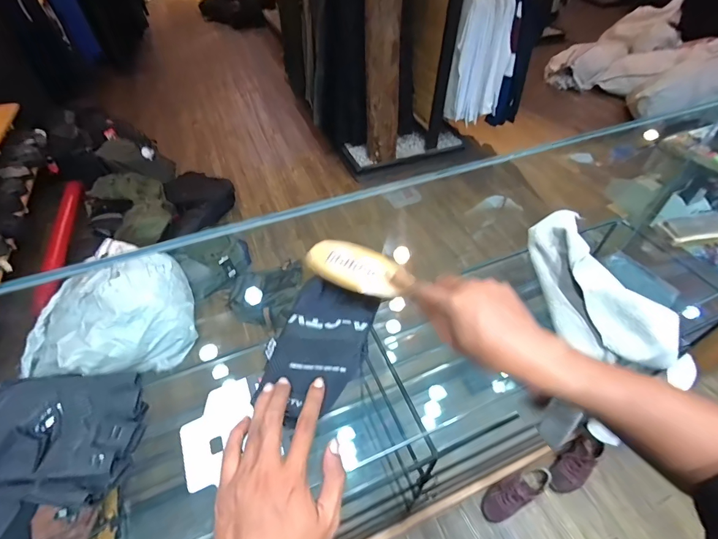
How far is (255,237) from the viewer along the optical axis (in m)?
2.094

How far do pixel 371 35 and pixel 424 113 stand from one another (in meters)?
0.766

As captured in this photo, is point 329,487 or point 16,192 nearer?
point 329,487

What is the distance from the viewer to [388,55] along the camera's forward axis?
2097mm

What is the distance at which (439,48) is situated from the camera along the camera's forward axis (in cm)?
227.7

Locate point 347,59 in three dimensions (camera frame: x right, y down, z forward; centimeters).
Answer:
(-7.5, -131.7, 224.3)

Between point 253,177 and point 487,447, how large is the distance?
2182mm

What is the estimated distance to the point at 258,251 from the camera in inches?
82.84

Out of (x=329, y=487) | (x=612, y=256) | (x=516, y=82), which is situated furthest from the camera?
(x=516, y=82)

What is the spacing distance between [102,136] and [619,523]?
3286 mm

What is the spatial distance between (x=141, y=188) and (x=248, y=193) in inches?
25.60

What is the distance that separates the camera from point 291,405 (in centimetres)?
36.3

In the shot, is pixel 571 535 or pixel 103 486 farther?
pixel 571 535

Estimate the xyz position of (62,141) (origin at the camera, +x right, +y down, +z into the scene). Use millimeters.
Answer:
(-1783, -773, 2159)

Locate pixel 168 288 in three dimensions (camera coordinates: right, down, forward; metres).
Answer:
(-0.838, 0.082, 1.575)

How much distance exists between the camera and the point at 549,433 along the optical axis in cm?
50.1

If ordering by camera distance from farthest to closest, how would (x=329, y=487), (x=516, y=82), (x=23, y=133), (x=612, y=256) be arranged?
(x=516, y=82) > (x=23, y=133) > (x=612, y=256) > (x=329, y=487)

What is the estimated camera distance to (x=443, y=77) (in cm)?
238.8

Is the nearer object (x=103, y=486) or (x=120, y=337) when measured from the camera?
(x=103, y=486)

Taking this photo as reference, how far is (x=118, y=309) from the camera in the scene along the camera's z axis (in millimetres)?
1468

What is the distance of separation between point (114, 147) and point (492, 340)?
2.512 m

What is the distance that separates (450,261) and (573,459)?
1116 millimetres

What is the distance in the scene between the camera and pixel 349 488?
47.94 inches
